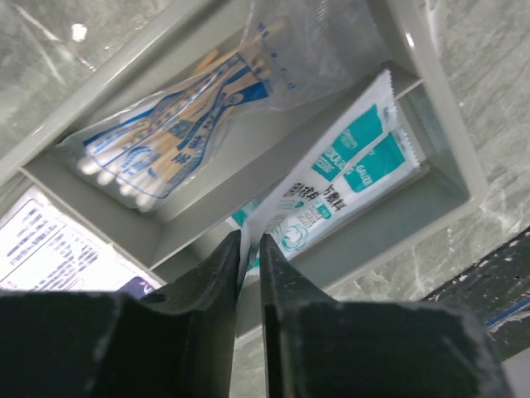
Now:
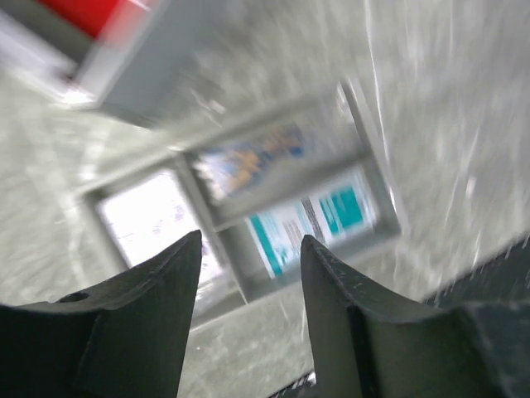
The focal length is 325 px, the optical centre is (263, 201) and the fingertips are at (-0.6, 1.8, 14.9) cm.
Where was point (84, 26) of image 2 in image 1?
out of view
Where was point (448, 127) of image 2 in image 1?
out of view
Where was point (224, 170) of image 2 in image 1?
[127, 168]
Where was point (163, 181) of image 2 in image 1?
[41, 210]
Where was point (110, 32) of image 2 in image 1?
out of view
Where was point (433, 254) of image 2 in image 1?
[514, 191]
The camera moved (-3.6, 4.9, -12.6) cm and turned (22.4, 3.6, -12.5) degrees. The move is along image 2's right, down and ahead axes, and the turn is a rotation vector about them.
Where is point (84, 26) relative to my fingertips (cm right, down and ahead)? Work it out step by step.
In image 1: out of view, so can't triangulate
Depth ≈ 24.7 cm
Right of the camera ≈ -13.9 cm
Down from the camera ≈ -13.4 cm
From the fingertips = (right, down, depth) − fingertips = (-13.9, -13.4, 24.7) − (-0.6, 1.8, 14.9) = (-13.3, -15.2, 9.8) cm
If I closed now, would that point be between the fingertips? no
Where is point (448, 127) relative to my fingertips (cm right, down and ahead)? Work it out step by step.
In image 1: out of view, so can't triangulate
Depth ≈ 29.2 cm
Right of the camera ≈ 16.8 cm
Down from the camera ≈ -6.7 cm
From the fingertips = (right, down, depth) − fingertips = (16.8, -6.7, 29.2) − (-0.6, 1.8, 14.9) = (17.4, -8.5, 14.3) cm
If I closed now, would that point be between the fingertips? no
